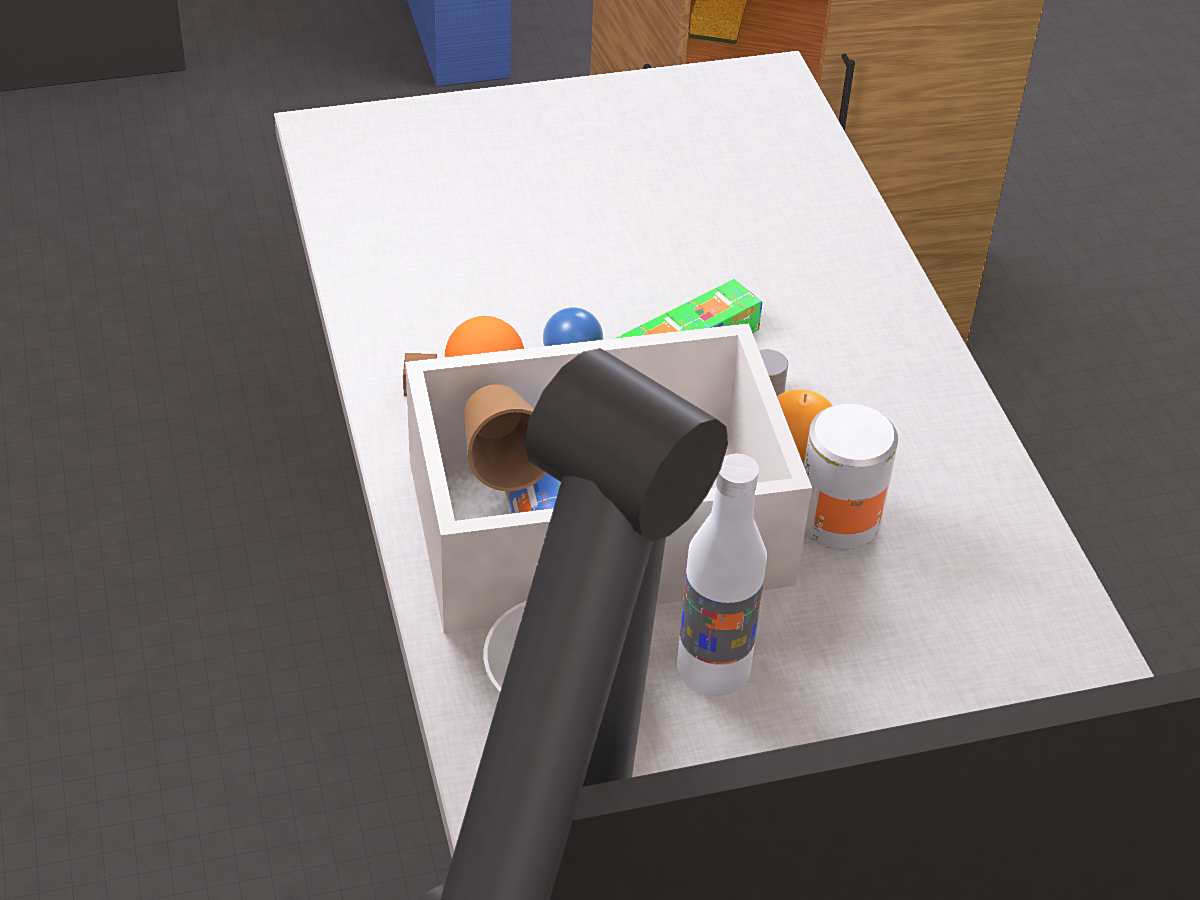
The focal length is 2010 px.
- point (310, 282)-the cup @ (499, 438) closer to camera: the cup @ (499, 438)
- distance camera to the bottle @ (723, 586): 151 cm
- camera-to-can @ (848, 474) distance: 165 cm
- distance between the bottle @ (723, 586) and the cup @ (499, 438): 29 cm
